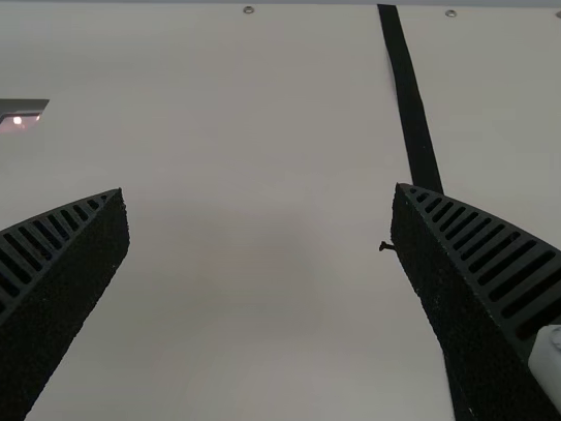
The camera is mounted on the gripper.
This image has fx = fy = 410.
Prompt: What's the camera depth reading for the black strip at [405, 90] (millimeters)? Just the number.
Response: 414

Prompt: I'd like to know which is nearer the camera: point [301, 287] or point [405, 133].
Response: point [301, 287]

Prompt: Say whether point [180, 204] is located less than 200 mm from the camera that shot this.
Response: no

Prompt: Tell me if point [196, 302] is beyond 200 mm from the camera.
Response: yes

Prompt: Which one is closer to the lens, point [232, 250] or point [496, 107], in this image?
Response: point [232, 250]

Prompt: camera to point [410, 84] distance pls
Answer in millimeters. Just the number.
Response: 420

